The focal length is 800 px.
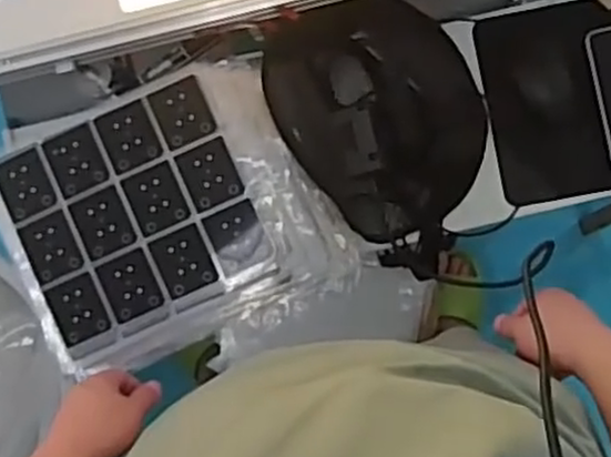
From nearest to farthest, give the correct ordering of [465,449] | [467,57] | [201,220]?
1. [465,449]
2. [201,220]
3. [467,57]

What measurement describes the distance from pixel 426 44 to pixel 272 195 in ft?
0.800

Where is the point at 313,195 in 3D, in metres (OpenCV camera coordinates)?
(0.008, -0.036, 0.867)

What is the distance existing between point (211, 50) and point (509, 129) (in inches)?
13.98

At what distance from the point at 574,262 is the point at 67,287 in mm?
1078

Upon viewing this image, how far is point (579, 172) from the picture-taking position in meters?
0.934

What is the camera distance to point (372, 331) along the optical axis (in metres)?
1.147

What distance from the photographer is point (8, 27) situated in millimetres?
782

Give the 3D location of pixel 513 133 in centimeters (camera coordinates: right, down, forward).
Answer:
(24.0, -10.9, 92.1)

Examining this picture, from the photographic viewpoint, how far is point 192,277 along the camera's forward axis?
32.63 inches

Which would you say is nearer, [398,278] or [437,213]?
[437,213]

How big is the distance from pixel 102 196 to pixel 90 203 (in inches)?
0.60

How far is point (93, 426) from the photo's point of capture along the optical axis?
701 mm

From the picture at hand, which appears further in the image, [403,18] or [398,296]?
[398,296]

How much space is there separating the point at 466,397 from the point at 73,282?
52.7 cm

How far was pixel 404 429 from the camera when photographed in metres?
0.398

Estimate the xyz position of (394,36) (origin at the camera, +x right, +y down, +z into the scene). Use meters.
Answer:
(0.098, -0.213, 0.879)

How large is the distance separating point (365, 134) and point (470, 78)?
161mm

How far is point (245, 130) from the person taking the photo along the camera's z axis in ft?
2.737

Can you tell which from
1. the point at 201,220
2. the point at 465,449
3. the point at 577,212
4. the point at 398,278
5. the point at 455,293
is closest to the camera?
the point at 465,449

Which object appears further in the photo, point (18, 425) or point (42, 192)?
point (18, 425)

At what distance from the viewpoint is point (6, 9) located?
782 mm

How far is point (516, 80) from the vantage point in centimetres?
91.5
